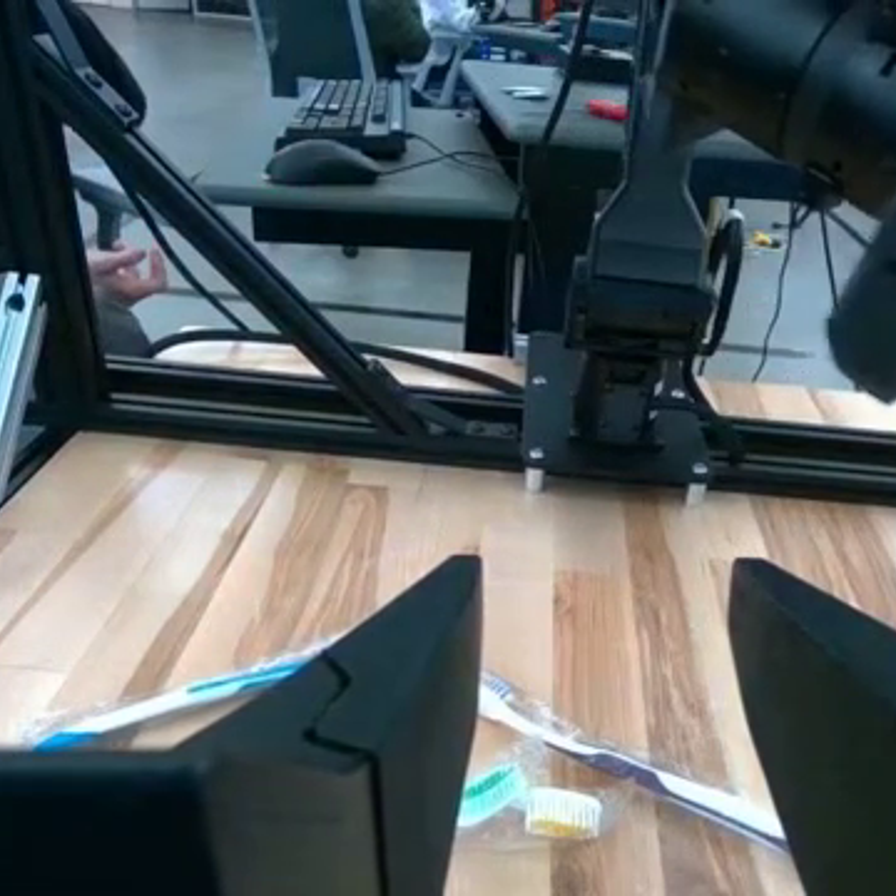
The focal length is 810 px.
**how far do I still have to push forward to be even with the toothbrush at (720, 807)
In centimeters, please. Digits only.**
16.5

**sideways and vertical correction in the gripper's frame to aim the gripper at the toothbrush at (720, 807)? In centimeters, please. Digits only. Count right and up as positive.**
+6.9, -20.1

